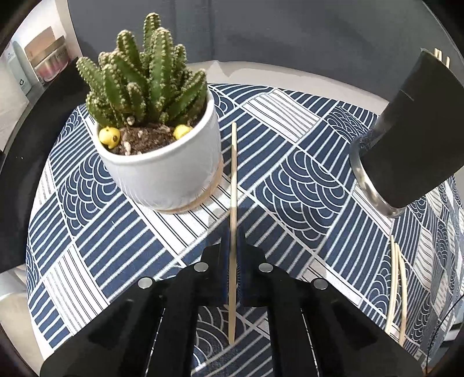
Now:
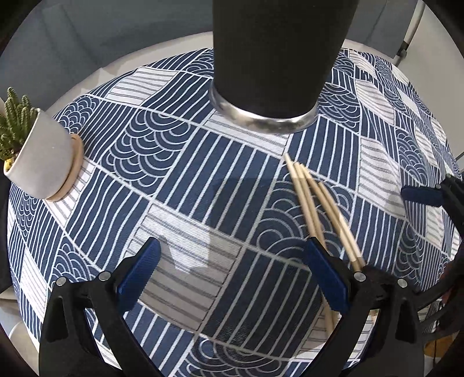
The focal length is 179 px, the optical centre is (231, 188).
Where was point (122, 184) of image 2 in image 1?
[285, 230]
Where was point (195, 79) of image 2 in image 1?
[337, 137]
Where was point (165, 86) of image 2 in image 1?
[312, 130]
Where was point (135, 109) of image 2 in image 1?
[291, 145]
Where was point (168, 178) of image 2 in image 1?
[328, 237]
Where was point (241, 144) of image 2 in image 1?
[372, 221]
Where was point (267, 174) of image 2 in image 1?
[381, 248]
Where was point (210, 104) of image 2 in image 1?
[352, 172]
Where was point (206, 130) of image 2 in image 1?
[354, 201]
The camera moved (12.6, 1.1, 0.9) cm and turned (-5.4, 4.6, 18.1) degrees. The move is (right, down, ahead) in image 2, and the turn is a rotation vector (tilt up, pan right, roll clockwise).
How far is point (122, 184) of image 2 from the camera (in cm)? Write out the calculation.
Same point in image 1: (285, 230)
Lens distortion: too large to triangulate
Depth by eye ~ 12.8 cm
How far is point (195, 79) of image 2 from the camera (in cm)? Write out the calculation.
Same point in image 1: (337, 137)
Lens distortion: too large to triangulate
Depth by eye ~ 17.2 cm
